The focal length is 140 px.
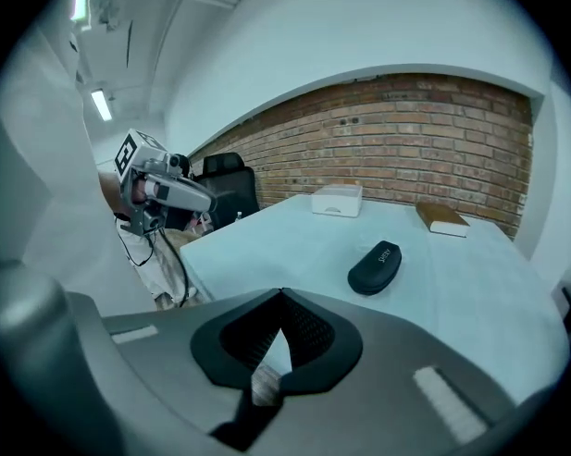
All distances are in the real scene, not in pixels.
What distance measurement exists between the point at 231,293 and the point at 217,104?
5.596ft

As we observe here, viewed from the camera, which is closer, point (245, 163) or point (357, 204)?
point (357, 204)

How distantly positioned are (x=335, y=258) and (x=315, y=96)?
943mm

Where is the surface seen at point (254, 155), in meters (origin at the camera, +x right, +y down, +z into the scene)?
(-0.283, -0.666, 1.185)

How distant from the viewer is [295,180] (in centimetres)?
103.0

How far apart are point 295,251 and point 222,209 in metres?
0.907

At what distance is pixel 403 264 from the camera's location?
28.1 cm

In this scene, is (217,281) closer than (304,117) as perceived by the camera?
Yes

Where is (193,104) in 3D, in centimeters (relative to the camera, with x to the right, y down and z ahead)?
(-127.1, -167.8, 131.6)

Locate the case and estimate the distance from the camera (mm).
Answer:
(375,266), 232 mm

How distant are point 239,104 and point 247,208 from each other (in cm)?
90.9

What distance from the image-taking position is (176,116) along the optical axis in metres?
1.826

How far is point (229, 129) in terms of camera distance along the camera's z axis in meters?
1.247

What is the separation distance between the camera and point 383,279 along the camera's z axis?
0.216 m

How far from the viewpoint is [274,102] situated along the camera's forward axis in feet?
2.476

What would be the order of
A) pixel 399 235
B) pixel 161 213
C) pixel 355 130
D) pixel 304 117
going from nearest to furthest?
pixel 161 213 → pixel 399 235 → pixel 355 130 → pixel 304 117

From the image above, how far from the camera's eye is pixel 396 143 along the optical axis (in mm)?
533

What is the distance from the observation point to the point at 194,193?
158 millimetres
